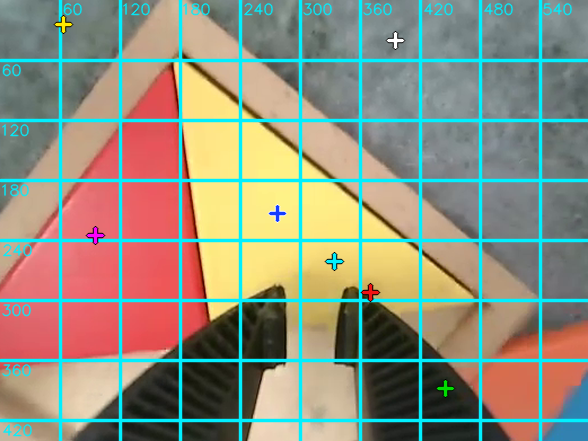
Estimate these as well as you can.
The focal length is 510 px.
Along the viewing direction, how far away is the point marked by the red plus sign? Approx. 12.9 centimetres.
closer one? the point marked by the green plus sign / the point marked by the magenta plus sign The point marked by the green plus sign.
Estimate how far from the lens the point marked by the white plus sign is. Approx. 13.0 centimetres.
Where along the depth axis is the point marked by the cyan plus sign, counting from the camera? Approx. 12.8 centimetres.
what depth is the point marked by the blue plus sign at Approx. 12.6 centimetres.
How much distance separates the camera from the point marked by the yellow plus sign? Approx. 12.9 centimetres.
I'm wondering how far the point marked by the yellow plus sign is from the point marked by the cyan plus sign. Approx. 8.9 centimetres.
